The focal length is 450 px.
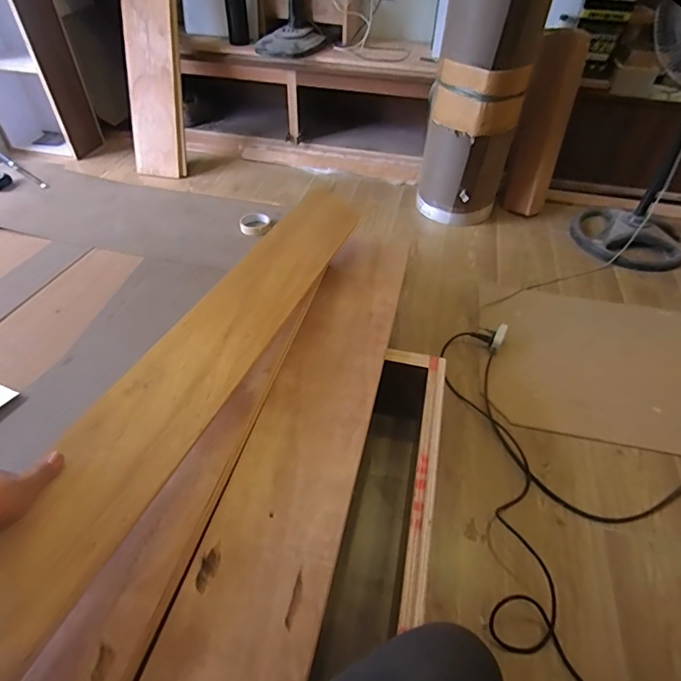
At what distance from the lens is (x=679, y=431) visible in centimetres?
108.3

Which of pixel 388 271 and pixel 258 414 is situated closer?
pixel 258 414

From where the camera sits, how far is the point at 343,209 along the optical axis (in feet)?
3.775

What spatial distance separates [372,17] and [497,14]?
0.808 meters

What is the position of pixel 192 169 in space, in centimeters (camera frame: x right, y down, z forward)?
(-65.6, -75.8, 200.2)

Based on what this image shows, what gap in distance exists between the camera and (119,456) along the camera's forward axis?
0.629 meters

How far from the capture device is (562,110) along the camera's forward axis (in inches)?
62.36

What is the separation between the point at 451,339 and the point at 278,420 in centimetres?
64.9

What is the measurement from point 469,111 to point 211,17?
124.8 cm

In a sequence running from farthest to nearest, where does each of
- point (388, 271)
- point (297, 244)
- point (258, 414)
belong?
1. point (388, 271)
2. point (297, 244)
3. point (258, 414)

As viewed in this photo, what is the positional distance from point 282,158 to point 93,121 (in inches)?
35.86

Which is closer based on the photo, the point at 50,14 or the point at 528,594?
the point at 528,594

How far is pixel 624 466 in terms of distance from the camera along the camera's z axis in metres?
1.012

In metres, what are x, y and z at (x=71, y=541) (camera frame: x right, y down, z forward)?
(-0.332, 0.248, 0.557)

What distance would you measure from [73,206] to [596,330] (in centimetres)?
157.1

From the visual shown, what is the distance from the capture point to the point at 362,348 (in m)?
0.940

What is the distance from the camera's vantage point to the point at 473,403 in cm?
112.0

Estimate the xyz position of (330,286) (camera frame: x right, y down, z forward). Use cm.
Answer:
(-2.5, -13.1, 110.3)

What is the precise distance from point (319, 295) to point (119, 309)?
45.1 cm

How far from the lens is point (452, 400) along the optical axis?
43.85 inches

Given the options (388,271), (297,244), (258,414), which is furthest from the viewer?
(388,271)

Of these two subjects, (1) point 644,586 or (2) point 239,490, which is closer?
(2) point 239,490

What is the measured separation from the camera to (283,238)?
99.7 centimetres
